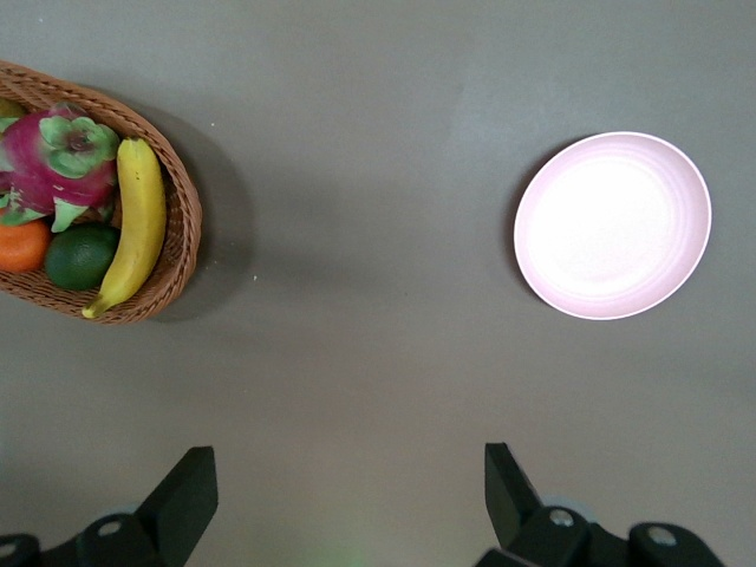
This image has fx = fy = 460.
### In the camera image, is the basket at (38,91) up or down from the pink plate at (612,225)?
up

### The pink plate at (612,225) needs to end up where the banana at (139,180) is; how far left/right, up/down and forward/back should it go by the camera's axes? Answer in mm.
left 486, then up 40, then back 35

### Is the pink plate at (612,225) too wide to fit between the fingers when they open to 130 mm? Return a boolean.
True

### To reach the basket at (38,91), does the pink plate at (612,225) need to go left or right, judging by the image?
left

